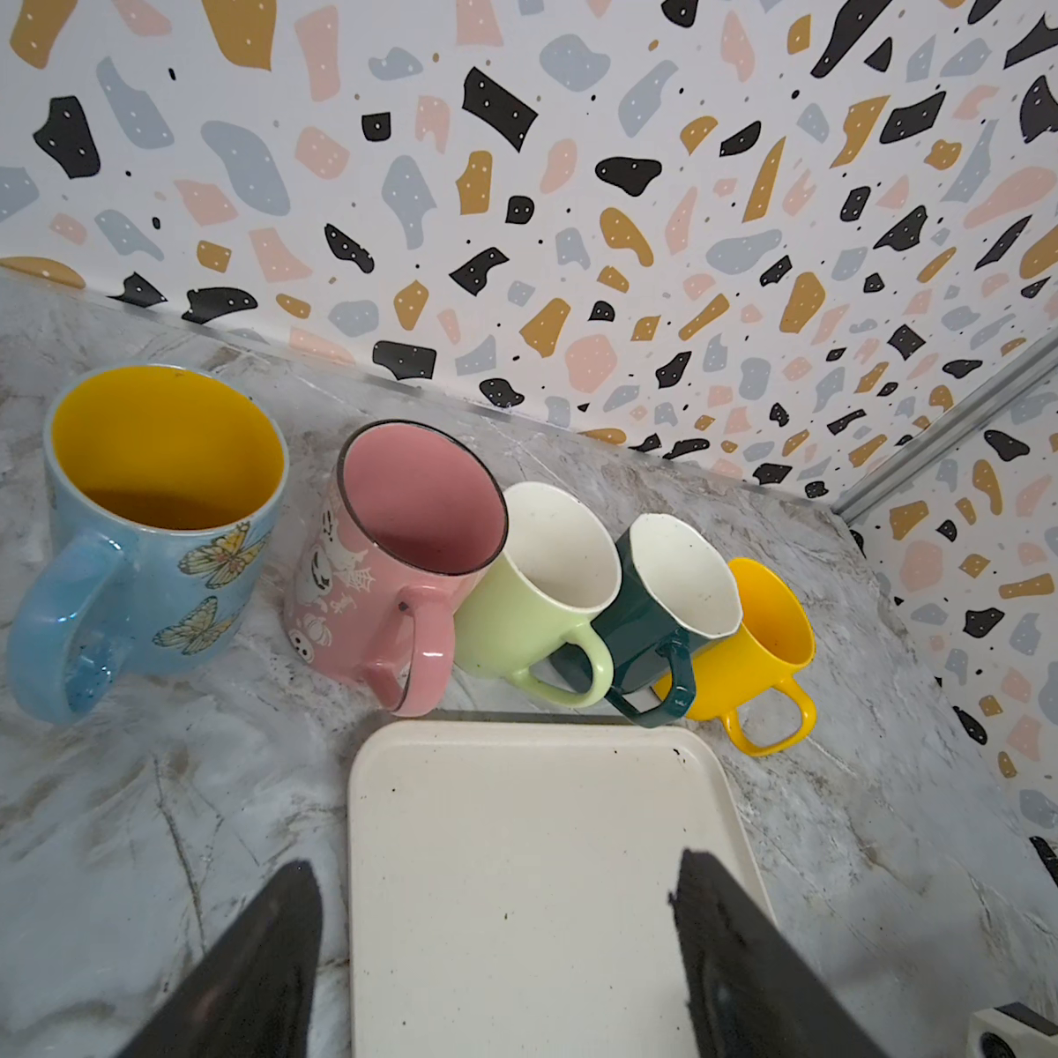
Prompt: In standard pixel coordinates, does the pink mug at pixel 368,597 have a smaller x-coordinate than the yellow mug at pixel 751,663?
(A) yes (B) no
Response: (A)

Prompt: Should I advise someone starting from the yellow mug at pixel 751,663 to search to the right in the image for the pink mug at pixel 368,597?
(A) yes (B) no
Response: (B)

